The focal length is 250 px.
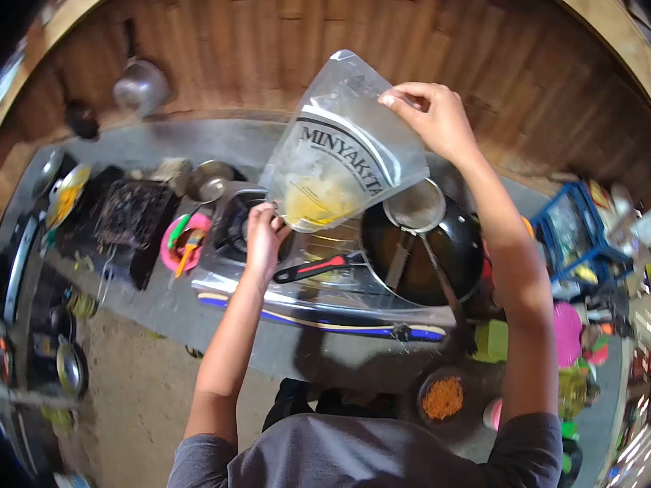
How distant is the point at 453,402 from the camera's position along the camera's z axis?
21.72 inches

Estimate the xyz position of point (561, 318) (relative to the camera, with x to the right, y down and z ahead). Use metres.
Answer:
(0.723, 0.225, 0.484)

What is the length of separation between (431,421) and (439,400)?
0.233ft

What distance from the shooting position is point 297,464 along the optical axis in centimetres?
17.4

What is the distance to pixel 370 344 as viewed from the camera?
0.647 meters

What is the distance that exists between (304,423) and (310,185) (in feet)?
1.093

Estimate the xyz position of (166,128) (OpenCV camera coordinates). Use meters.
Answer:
(-0.560, -0.402, 0.678)

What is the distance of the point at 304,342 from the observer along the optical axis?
0.654 metres

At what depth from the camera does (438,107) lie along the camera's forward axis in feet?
0.726

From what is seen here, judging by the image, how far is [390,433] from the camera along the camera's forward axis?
0.210 metres

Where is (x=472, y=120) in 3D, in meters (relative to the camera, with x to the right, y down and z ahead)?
(0.344, -0.300, 0.469)

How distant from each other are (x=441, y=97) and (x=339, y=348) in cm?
62.7

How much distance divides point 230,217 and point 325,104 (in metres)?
0.466

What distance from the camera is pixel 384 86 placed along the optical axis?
253 millimetres

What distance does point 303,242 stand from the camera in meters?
0.645

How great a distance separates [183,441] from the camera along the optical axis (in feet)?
0.605
